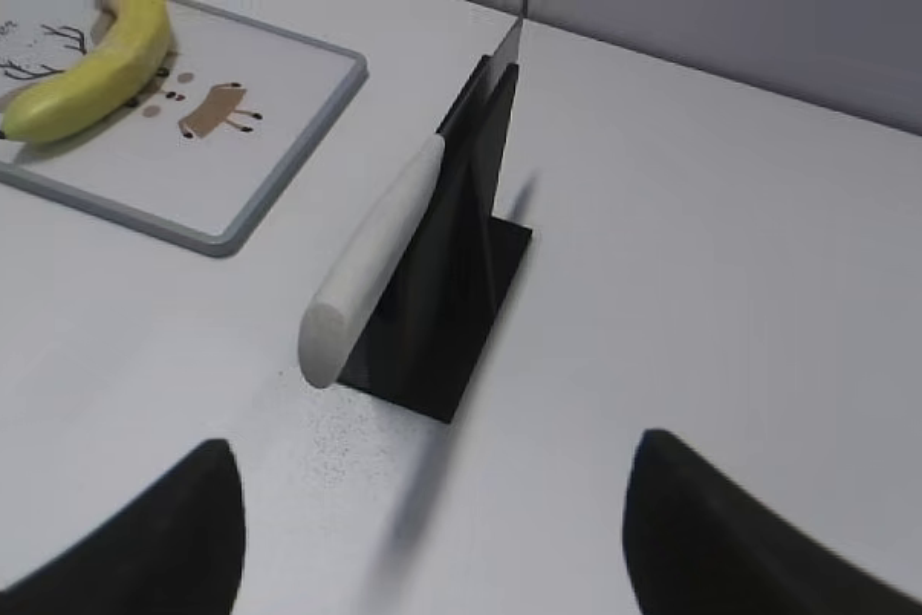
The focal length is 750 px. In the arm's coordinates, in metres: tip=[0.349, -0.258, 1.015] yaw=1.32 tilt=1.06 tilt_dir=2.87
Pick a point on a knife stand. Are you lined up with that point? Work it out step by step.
Knife stand: pixel (445, 306)
Where the gripper would land if lowered straight down: below the image
Offset right in the image ≈ 0.017 m
Offset up in the image ≈ 0.213 m
Image right, in the arm's axes = (cos(yaw), sin(yaw)) = (cos(1.32), sin(1.32)) = (0.248, 0.969)
Image up, in the arm's axes = (-sin(yaw), cos(yaw)) = (-0.969, 0.248)
Move = offset right × image right + offset up × image up = 0.017 × (0.248, 0.969) + 0.213 × (-0.969, 0.248) = (-0.202, 0.069) m
Target = tip + move = (0.349, -0.258) + (-0.202, 0.069) = (0.147, -0.189) m
Distance to move = √((-0.202)² + 0.069²) = 0.213 m
Lined up (within 0.02 m)? 0.213 ≥ 0.02, so no
